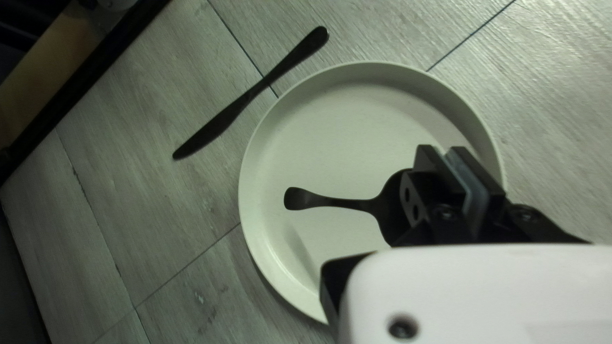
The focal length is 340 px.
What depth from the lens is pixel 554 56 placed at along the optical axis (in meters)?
0.302

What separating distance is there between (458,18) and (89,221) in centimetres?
52.3

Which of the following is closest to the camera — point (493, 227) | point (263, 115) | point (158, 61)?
point (493, 227)

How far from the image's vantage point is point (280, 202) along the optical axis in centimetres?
37.7

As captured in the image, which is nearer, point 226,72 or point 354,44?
point 354,44

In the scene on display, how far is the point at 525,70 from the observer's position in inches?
12.14

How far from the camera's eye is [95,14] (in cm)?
52.0

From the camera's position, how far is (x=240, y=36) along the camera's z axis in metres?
0.424

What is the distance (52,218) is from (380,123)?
0.492m

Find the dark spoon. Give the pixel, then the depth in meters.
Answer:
(341, 203), 0.346 meters

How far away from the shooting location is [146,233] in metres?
0.443

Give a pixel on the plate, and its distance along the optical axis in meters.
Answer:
(319,140), 0.369 meters

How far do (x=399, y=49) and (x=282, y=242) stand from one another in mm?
235

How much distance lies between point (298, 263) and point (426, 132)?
0.185 m

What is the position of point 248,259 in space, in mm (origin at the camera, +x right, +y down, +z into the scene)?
(-62, 98, 387)

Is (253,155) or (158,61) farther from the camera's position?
(158,61)

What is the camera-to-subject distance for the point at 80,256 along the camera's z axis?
48.0 cm

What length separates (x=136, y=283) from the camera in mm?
440

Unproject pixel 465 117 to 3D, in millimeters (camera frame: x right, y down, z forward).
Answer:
(146, -49, 310)
